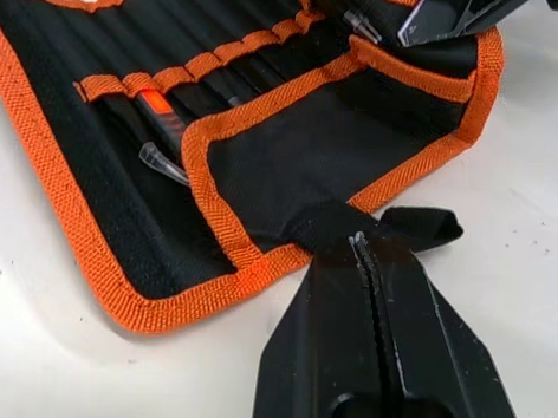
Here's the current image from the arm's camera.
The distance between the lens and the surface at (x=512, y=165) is 17.4 cm.
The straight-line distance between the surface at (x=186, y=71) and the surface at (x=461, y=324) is 15.4 cm.
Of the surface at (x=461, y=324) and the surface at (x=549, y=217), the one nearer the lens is the surface at (x=461, y=324).
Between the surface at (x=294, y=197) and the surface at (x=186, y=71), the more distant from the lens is the surface at (x=186, y=71).
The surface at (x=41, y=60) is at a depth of 17.4 cm.
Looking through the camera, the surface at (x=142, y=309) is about 13.7 cm away.
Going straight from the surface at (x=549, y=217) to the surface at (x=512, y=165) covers 2.5 cm.
